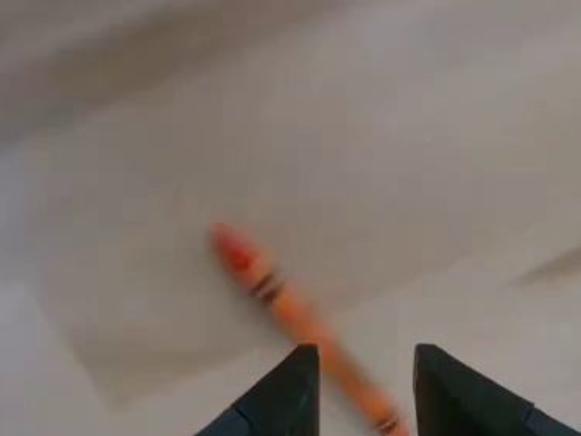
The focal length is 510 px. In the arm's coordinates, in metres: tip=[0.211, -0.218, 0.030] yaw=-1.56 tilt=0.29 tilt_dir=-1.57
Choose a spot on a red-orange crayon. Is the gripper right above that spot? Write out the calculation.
Red-orange crayon: at (245, 260)
Going straight down, the gripper lands at: (320, 301)
Gap right in the image: about -0.021 m
Gap up in the image: about 0.014 m
Image right, in the arm's axes = (cos(yaw), sin(yaw)) = (cos(-1.56), sin(-1.56)) = (0.011, -1.000)
Image up, in the arm's axes = (-sin(yaw), cos(yaw)) = (1.000, 0.011)
Move = gap right * image right + gap up * image up = -0.021 * (0.011, -1.000) + 0.014 * (1.000, 0.011) = (0.014, 0.021) m
Goal = tip + move = (0.211, -0.218) + (0.014, 0.021) = (0.225, -0.197) m
Length of the move = sqrt(0.014^2 + 0.021^2) = 0.025 m
Lined up (within 0.02 m)? 0.025 >= 0.02, so no
